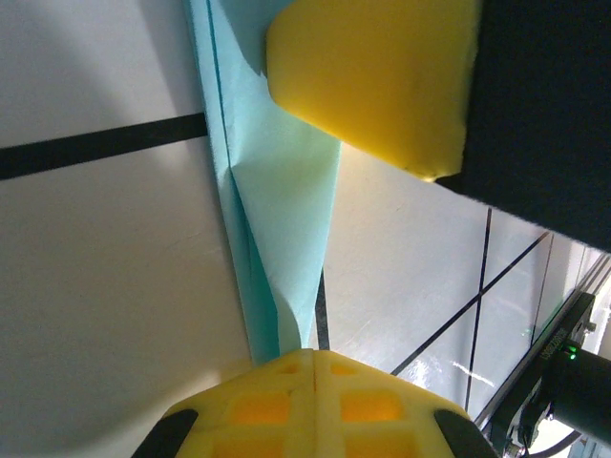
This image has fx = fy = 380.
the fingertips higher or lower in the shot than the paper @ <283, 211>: lower
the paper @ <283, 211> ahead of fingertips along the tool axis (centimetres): 0.5
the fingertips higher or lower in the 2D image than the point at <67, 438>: higher
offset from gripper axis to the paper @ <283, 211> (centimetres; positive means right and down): -0.6, -4.0
